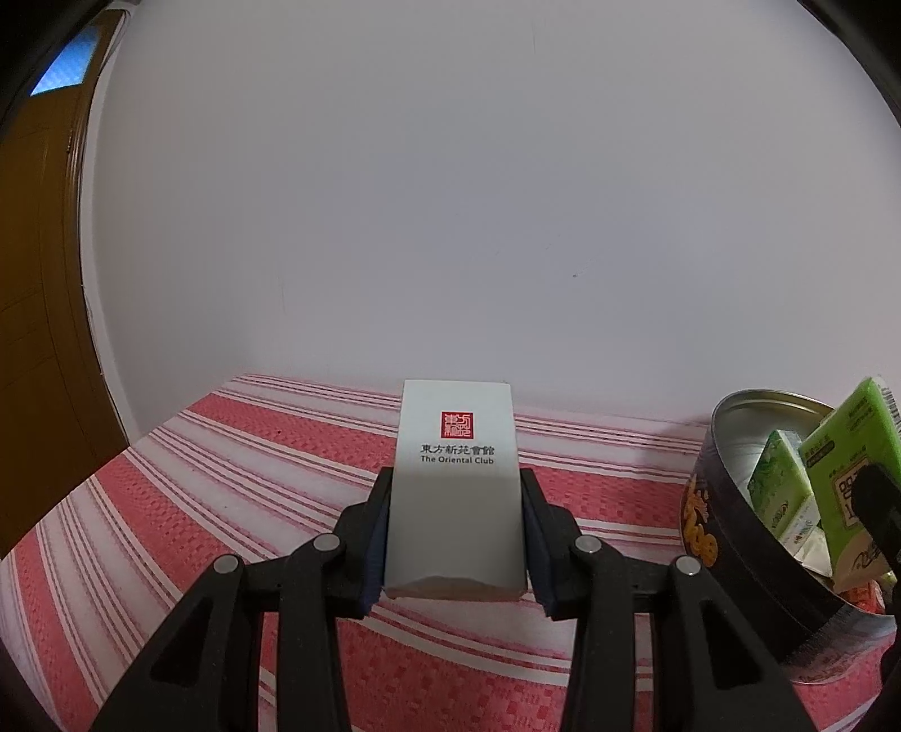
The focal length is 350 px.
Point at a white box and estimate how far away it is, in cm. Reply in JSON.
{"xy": [455, 520], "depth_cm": 9.2}
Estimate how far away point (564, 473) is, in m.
0.25
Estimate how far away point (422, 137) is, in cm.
25.9
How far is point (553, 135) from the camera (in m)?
0.23
